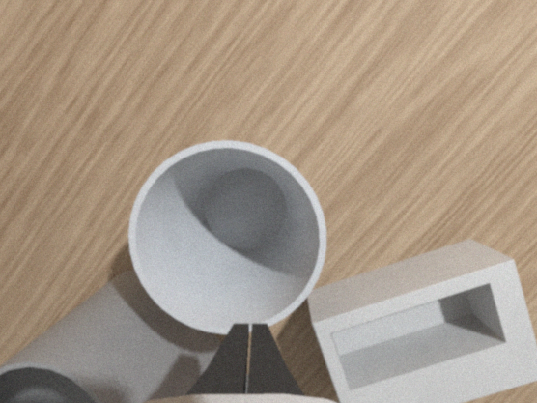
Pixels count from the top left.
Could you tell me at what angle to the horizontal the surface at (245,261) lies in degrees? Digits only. 82
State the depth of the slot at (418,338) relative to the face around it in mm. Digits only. 38
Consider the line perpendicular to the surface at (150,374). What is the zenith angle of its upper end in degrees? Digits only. 90
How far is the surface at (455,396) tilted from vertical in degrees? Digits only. 90
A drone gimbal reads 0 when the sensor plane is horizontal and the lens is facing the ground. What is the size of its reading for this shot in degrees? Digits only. 8
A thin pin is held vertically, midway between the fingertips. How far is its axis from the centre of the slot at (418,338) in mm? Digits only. 97
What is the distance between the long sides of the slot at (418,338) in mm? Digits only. 37
